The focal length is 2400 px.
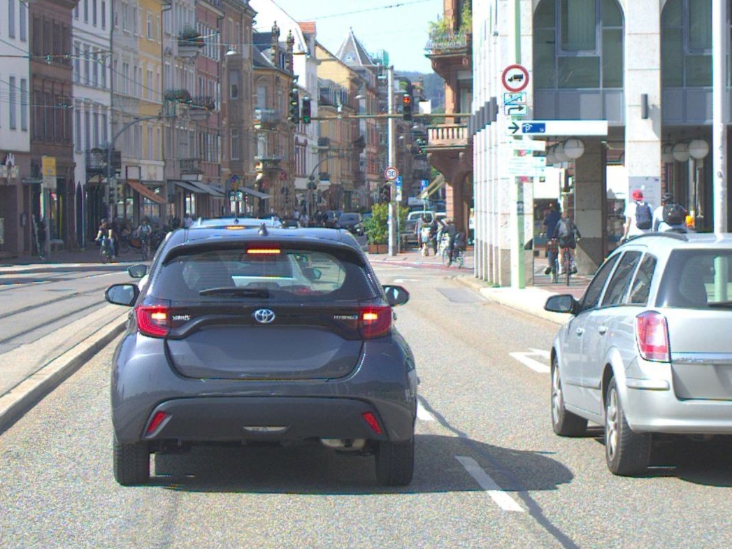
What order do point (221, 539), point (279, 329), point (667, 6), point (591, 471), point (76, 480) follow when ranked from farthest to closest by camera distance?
point (667, 6) > point (591, 471) > point (76, 480) > point (279, 329) > point (221, 539)

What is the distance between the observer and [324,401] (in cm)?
1319

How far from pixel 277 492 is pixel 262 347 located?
865 mm

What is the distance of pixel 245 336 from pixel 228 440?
57 cm

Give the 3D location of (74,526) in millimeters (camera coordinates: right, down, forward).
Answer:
(-1471, 1260, 12036)

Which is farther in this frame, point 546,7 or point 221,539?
point 546,7

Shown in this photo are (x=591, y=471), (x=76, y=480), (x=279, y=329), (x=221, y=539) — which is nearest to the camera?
(x=221, y=539)

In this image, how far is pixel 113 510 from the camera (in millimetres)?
12684

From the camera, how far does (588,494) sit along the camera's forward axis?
44.9 feet

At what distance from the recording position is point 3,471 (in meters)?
14.4

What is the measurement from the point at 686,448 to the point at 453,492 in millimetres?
1484

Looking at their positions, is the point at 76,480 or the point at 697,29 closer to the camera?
the point at 76,480

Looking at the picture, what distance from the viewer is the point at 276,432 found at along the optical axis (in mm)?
13203

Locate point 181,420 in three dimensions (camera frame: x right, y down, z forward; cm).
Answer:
(-102, 80, 1319)

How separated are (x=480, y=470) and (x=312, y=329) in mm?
2025

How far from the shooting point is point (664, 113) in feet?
177

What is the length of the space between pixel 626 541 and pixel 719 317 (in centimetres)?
217

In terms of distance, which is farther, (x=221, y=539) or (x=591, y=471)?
(x=591, y=471)

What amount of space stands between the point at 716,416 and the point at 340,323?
7.00 ft

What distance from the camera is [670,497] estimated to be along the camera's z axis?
1373 cm

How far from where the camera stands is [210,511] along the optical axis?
12715 millimetres

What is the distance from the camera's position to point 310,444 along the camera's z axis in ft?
44.3

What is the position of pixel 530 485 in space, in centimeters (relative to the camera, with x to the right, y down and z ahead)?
(96, 122, 1402)
